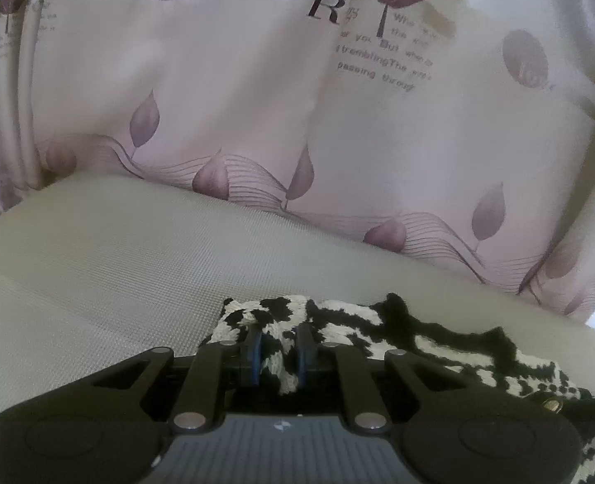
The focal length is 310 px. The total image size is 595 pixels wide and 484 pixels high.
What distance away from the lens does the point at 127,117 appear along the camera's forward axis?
1.289 ft

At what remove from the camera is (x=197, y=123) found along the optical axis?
1.274 ft

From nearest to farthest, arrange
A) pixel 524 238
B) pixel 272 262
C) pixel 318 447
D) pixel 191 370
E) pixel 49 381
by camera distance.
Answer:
1. pixel 318 447
2. pixel 191 370
3. pixel 49 381
4. pixel 272 262
5. pixel 524 238

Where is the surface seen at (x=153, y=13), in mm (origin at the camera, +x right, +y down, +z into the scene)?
(-188, -315, 300)

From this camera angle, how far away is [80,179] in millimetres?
399

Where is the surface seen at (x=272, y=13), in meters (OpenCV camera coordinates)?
(-0.025, -0.279, 0.300)

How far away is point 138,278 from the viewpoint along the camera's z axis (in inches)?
10.29

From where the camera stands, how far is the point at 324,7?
289 millimetres

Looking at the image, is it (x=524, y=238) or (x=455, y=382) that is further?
(x=524, y=238)

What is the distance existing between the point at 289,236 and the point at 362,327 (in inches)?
6.80

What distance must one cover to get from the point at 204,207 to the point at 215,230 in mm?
57

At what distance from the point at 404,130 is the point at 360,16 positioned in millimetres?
138

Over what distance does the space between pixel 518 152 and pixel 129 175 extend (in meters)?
0.575

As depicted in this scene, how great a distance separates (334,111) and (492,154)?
215 mm

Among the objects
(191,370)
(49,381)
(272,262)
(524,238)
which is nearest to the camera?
(191,370)

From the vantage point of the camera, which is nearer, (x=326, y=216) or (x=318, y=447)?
(x=318, y=447)

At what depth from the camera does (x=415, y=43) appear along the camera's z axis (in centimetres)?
25.3

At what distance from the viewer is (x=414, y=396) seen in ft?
0.213

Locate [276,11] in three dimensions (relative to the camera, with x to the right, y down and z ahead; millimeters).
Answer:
(-21, -281, 299)

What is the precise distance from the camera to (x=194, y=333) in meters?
0.228

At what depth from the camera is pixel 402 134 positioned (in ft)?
1.069

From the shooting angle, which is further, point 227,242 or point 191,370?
point 227,242

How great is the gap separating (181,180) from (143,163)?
0.075m
